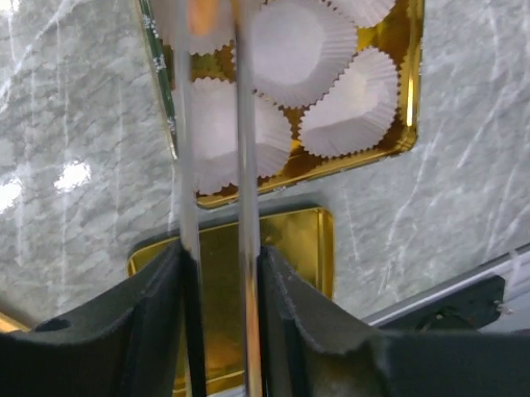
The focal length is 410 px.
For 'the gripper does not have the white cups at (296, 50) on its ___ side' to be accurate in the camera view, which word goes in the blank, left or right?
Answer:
Left
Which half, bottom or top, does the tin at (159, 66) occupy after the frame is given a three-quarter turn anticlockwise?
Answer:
Top
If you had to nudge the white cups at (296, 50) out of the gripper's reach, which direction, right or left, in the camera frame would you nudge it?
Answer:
Right
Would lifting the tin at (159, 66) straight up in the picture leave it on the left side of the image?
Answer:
Yes
